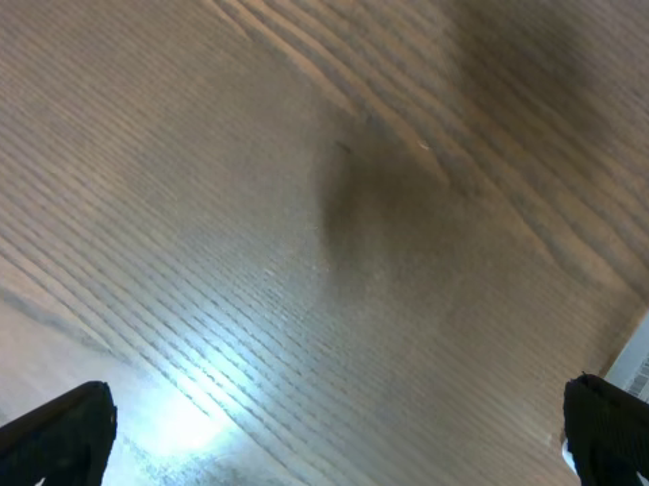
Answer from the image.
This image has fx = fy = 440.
Looking at this photo, what's the depth of the point at 381,369? Use centimetres.
=> Roughly 24.2 cm.
Looking at this photo, what's the depth of the point at 308,201? Use centimetres.
=> Roughly 24.4 cm.
Looking at this photo, what's the depth of the point at 187,432? Use centimetres.
=> Roughly 24.3 cm.
Looking at this photo, what's the depth of the point at 184,127? Use centimetres.
=> Roughly 24.6 cm.
Looking at this photo, what's the depth of the point at 47,285? Use centimetres.
=> Roughly 24.6 cm.
Looking at this photo, what's the depth of the point at 569,262? Use centimetres.
=> Roughly 24.0 cm.
Range to the point at 77,185? Use centimetres.
=> Roughly 24.6 cm.
